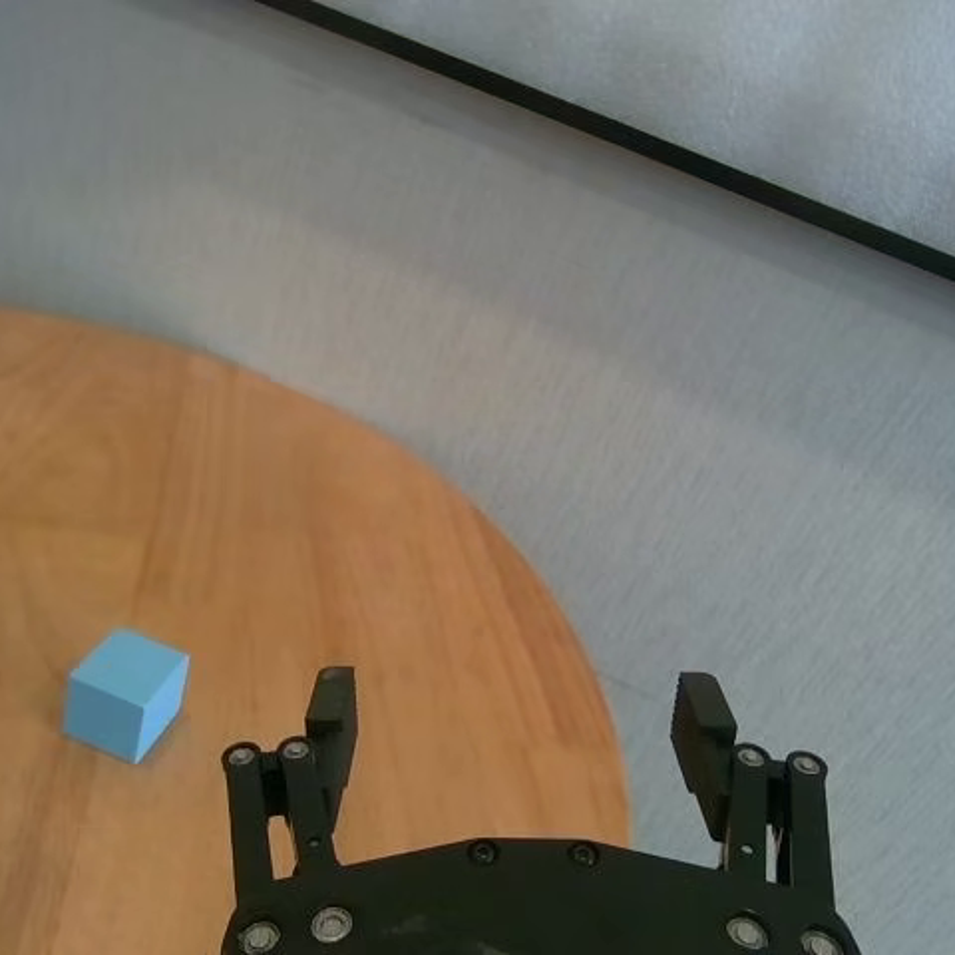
Question: Verify: width of the light blue matte cube > 2.3 cm?
Answer: Yes.

Question: So how far away from us is the light blue matte cube in this picture? Tell me briefly.
Answer: Maybe 26.8 cm.

